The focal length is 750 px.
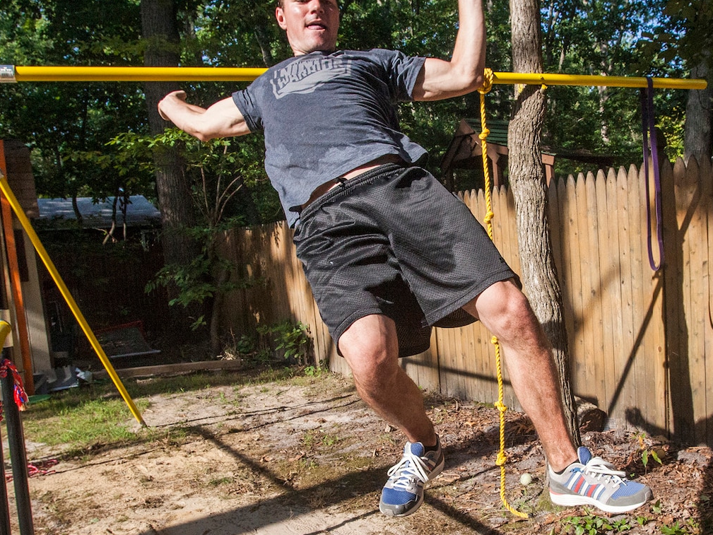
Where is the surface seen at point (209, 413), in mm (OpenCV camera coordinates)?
(-1226, 1249, 6502)

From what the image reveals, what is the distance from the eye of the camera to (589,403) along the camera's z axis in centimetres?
489

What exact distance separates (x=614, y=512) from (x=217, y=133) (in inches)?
74.3

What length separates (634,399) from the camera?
179 inches

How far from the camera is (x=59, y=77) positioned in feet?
9.13

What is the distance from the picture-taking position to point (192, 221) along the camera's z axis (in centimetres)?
1144

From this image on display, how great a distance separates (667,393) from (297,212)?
280cm

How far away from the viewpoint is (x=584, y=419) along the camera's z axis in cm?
475

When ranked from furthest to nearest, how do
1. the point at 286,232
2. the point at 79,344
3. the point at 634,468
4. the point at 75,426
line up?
the point at 79,344 → the point at 286,232 → the point at 75,426 → the point at 634,468

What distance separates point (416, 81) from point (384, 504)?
144 centimetres

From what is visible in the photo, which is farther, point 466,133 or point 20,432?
point 466,133

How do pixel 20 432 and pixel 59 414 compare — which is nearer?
pixel 20 432

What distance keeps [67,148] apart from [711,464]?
18.0 metres

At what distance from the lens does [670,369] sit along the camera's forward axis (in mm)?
4250

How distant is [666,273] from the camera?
425 centimetres

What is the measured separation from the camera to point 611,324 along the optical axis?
15.4 ft

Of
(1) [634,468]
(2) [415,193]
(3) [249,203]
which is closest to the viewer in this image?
(2) [415,193]

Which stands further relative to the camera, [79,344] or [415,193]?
[79,344]

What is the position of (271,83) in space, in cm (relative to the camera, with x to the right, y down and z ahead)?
(-28, -62, 272)

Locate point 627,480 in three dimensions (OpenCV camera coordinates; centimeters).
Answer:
(80, 63, 210)

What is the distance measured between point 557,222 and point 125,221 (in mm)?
14739

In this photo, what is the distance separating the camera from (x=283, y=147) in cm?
262

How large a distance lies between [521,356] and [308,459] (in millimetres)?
2837
